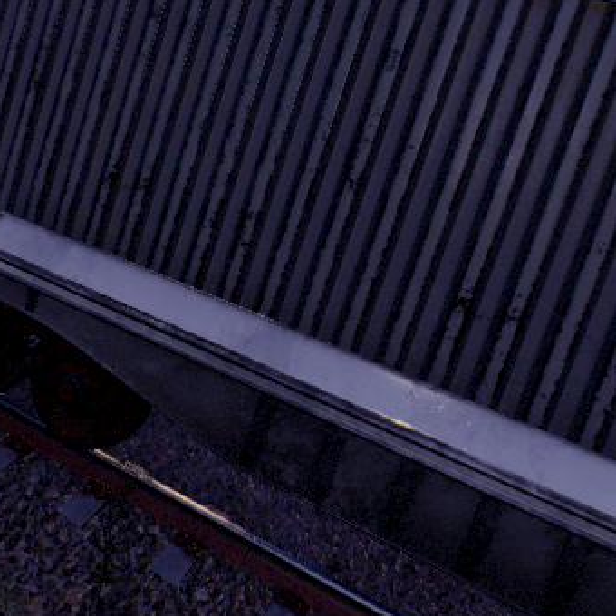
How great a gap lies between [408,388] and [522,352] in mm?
674

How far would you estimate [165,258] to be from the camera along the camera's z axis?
12.9 ft

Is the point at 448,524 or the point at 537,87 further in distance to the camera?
the point at 448,524

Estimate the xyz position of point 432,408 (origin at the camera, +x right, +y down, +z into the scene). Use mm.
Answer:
(697, 547, 3488)

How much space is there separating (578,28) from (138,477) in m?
4.08

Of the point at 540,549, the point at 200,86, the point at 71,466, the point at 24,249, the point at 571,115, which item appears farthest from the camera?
the point at 71,466

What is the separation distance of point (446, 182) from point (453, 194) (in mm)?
85

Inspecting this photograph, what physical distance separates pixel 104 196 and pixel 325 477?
7.85 ft

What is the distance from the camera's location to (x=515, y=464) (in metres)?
3.35

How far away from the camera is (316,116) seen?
3.54 m

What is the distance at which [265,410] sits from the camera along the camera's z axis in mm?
3742

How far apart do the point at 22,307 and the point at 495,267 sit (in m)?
3.28

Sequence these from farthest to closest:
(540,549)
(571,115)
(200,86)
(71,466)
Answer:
(71,466) > (200,86) > (540,549) > (571,115)

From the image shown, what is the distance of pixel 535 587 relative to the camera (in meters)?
3.51

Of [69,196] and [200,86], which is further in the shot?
[69,196]

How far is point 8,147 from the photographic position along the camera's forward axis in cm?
418

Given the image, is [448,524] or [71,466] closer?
[448,524]

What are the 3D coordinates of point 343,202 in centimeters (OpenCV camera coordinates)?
(21, -67, 356)

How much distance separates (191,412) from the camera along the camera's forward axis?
12.9ft

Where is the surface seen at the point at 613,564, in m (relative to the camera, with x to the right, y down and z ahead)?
(1.59, 1.31, 3.38)

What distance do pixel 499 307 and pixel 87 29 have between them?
336 cm

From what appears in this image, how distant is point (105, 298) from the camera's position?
3859 mm

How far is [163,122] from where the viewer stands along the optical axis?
3.79 meters
